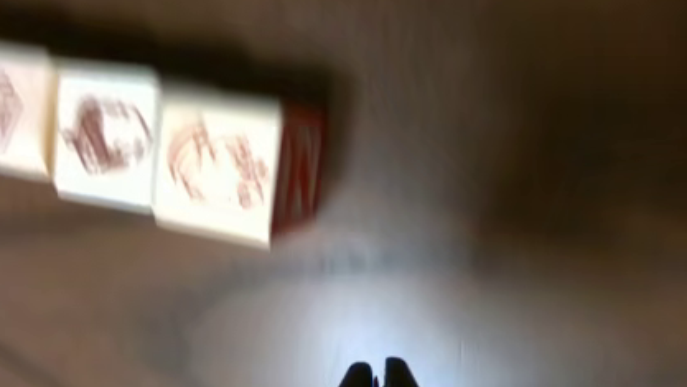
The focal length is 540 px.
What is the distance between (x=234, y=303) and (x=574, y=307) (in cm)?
9.2

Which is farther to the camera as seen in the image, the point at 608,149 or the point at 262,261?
the point at 262,261

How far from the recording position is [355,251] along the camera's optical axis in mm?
143

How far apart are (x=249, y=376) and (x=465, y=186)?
8.3cm

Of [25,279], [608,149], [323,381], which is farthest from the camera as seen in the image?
[25,279]

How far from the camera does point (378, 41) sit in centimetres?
13.6

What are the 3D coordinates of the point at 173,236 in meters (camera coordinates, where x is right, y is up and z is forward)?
(-0.049, -0.013, 0.158)

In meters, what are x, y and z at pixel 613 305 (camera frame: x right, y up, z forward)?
(0.065, -0.027, 0.125)

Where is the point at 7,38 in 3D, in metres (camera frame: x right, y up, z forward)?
(-0.103, 0.047, 0.169)

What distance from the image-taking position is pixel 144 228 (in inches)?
6.34

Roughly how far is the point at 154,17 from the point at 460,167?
0.312ft

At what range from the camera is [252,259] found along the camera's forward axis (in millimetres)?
152

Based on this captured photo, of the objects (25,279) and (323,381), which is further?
(25,279)

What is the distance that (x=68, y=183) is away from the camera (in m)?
0.13

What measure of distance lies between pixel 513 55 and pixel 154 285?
12.0 cm

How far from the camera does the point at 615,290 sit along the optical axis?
12.5cm

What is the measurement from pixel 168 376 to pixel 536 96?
132 mm

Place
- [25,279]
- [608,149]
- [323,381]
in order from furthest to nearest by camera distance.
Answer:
[25,279] → [323,381] → [608,149]

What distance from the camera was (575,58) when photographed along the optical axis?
0.404ft

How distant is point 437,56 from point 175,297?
0.332ft

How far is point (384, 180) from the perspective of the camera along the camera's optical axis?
139mm

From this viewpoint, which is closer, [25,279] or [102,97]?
[102,97]

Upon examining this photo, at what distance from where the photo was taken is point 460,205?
13.4 centimetres
